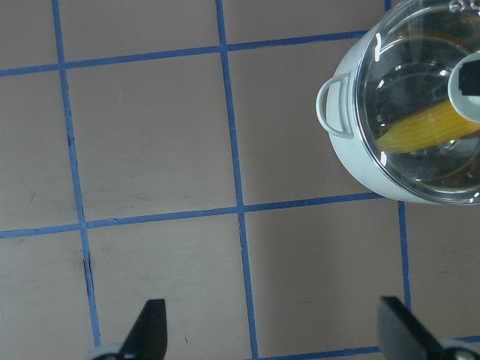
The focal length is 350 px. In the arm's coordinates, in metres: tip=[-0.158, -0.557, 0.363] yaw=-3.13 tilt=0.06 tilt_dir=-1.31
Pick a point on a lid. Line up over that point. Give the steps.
Lid: pixel (410, 138)
Going straight down, the gripper lands at: (254, 208)
Gap right in the picture ≈ 0.187 m
Gap up in the picture ≈ 0.095 m
Picture right, in the arm's axes = (cos(yaw), sin(yaw)) = (cos(-3.13), sin(-3.13)) = (-1.000, -0.012)
Picture up, in the arm's axes = (-sin(yaw), cos(yaw)) = (0.012, -1.000)
Move = gap right × picture right + gap up × picture up = 0.187 × (-1.000, -0.012) + 0.095 × (0.012, -1.000) = (-0.186, -0.097) m
New position = tip + move = (-0.158, -0.557) + (-0.186, -0.097) = (-0.344, -0.654) m
Length of the move = √((-0.186)² + (-0.097)²) = 0.210 m
Lined up before moving (within 0.02 m)? 0.210 ≥ 0.02, so no
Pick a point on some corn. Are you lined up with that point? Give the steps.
Corn: pixel (437, 125)
Going straight down, the gripper lands at: (254, 208)
Gap right in the picture ≈ 0.217 m
Gap up in the picture ≈ 0.109 m
Picture right, in the arm's axes = (cos(yaw), sin(yaw)) = (cos(-3.13), sin(-3.13)) = (-1.000, -0.012)
Picture up, in the arm's axes = (-sin(yaw), cos(yaw)) = (0.012, -1.000)
Move = gap right × picture right + gap up × picture up = 0.217 × (-1.000, -0.012) + 0.109 × (0.012, -1.000) = (-0.216, -0.112) m
New position = tip + move = (-0.158, -0.557) + (-0.216, -0.112) = (-0.374, -0.669) m
Length of the move = √((-0.216)² + (-0.112)²) = 0.243 m
Lined up (within 0.02 m)? 0.243 ≥ 0.02, so no
